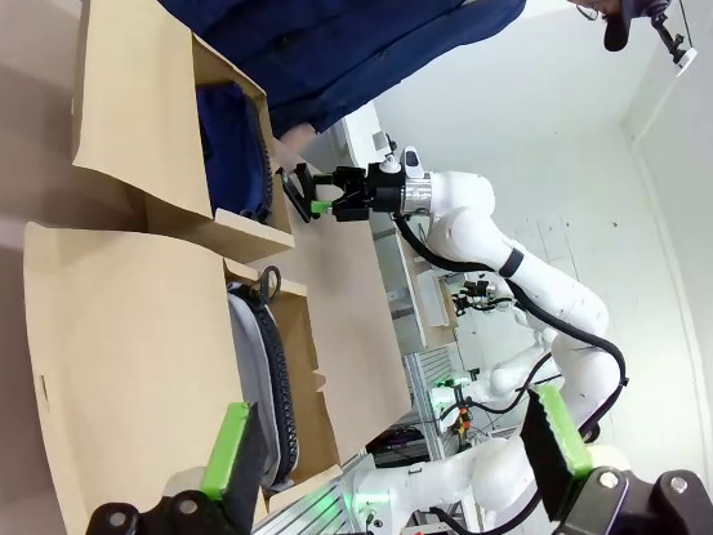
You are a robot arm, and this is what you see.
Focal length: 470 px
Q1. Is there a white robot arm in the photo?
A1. Yes, there is

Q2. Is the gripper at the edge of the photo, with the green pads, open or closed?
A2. The gripper is open.

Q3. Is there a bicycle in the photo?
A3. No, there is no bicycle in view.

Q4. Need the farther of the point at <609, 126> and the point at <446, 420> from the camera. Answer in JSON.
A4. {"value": "point at <609, 126>"}

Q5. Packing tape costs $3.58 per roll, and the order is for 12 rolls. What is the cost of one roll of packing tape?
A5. $3.58 per roll

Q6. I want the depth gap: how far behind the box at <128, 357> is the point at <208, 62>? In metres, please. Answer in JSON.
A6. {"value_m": 0.24}

